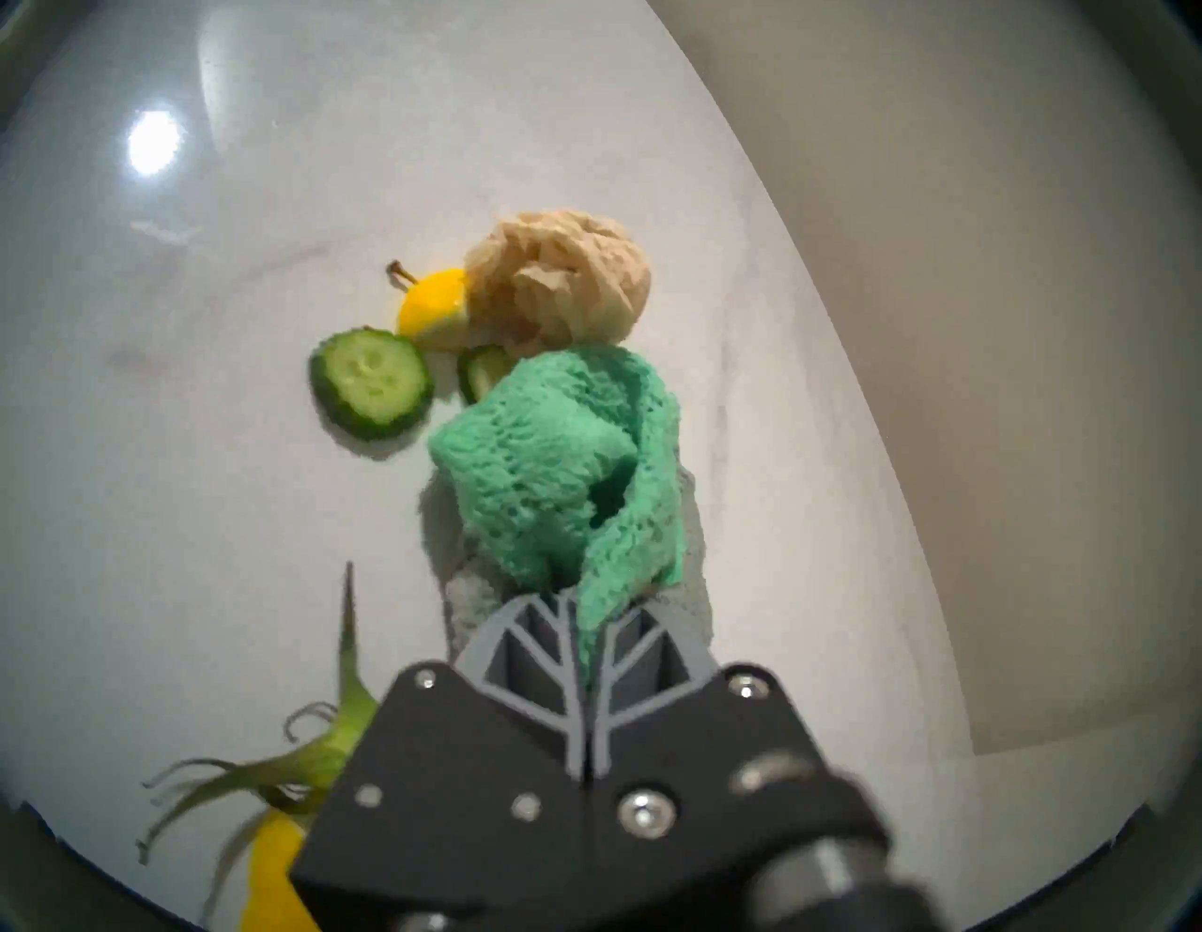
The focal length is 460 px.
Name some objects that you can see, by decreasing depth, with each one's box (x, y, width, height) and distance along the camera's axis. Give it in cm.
- cucumber slice: [458, 346, 58, 58]; 12.3 cm
- yellow tomato: [397, 269, 73, 83]; 11.0 cm
- crumpled beige paper: [465, 210, 185, 147]; 10.8 cm
- gray cloth: [444, 466, 269, 195]; 10.3 cm
- cucumber slice: [309, 327, 124, 114]; 9.6 cm

